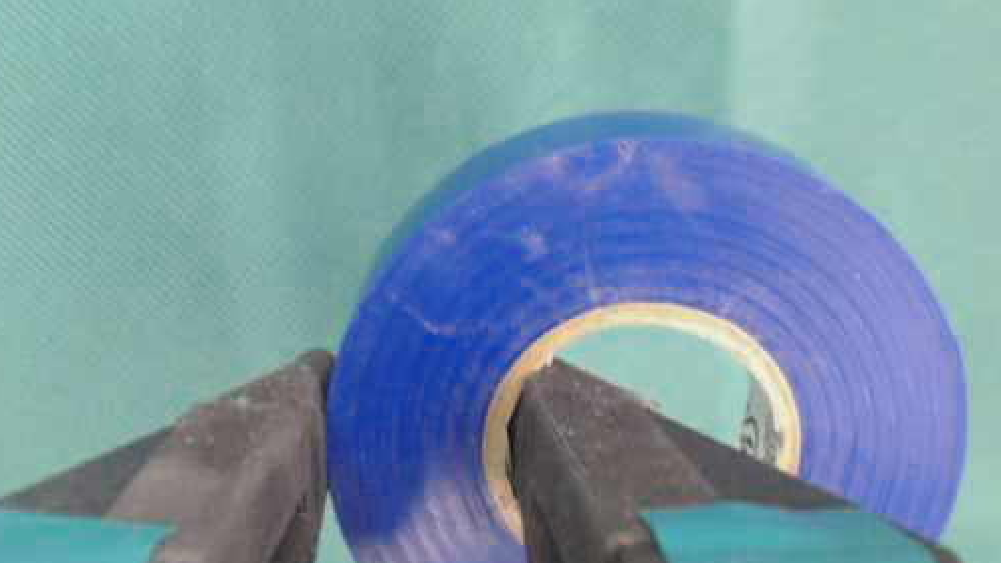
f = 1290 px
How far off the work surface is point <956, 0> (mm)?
Its height is 0 millimetres.
